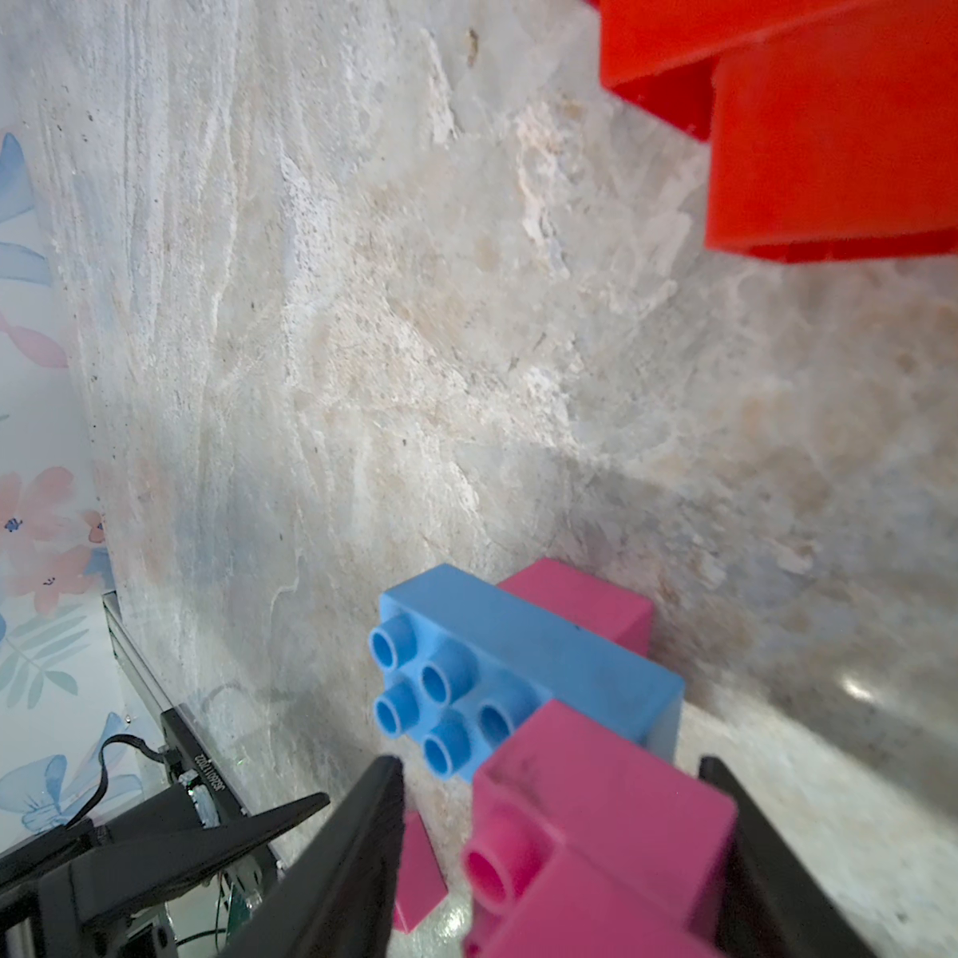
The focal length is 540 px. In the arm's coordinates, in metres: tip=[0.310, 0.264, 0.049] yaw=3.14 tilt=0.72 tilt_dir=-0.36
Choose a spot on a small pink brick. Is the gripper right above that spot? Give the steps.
Small pink brick: pixel (609, 610)
Going straight down, the gripper lands at: (662, 688)
Offset right in the image ≈ -0.008 m
Offset up in the image ≈ 0.018 m
Image right, in the arm's axes = (cos(yaw), sin(yaw)) = (cos(3.14), sin(3.14)) = (-1.000, 0.002)
Image up, in the arm's axes = (-sin(yaw), cos(yaw)) = (-0.002, -1.000)
Move = offset right × image right + offset up × image up = -0.008 × (-1.000, 0.002) + 0.018 × (-0.002, -1.000) = (0.008, -0.018) m
Target = tip + move = (0.310, 0.264) + (0.008, -0.018) = (0.318, 0.246) m
Length of the move = √(0.008² + (-0.018)²) = 0.01970 m
Lined up (within 0.02 m)? 0.01970 < 0.02, so yes
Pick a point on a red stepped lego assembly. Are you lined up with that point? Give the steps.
Red stepped lego assembly: pixel (880, 114)
Going straight down, the gripper lands at: (662, 688)
Offset right in the image ≈ 0.038 m
Offset up in the image ≈ 0.091 m
Image right, in the arm's axes = (cos(yaw), sin(yaw)) = (cos(3.14), sin(3.14)) = (-1.000, 0.002)
Image up, in the arm's axes = (-sin(yaw), cos(yaw)) = (-0.002, -1.000)
Move = offset right × image right + offset up × image up = 0.038 × (-1.000, 0.002) + 0.091 × (-0.002, -1.000) = (-0.038, -0.091) m
Target = tip + move = (0.310, 0.264) + (-0.038, -0.091) = (0.272, 0.173) m
Length of the move = √((-0.038)² + (-0.091)²) = 0.099 m
Lined up (within 0.02 m)? 0.099 ≥ 0.02, so no
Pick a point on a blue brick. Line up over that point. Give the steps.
Blue brick: pixel (476, 656)
Going straight down, the gripper lands at: (662, 688)
Offset right in the image ≈ -0.019 m
Offset up in the image ≈ 0.017 m
Image right, in the arm's axes = (cos(yaw), sin(yaw)) = (cos(3.14), sin(3.14)) = (-1.000, 0.002)
Image up, in the arm's axes = (-sin(yaw), cos(yaw)) = (-0.002, -1.000)
Move = offset right × image right + offset up × image up = -0.019 × (-1.000, 0.002) + 0.017 × (-0.002, -1.000) = (0.019, -0.017) m
Target = tip + move = (0.310, 0.264) + (0.019, -0.017) = (0.329, 0.247) m
Length of the move = √(0.019² + (-0.017)²) = 0.025 m
Lined up before moving (within 0.02 m)? 0.025 ≥ 0.02, so no
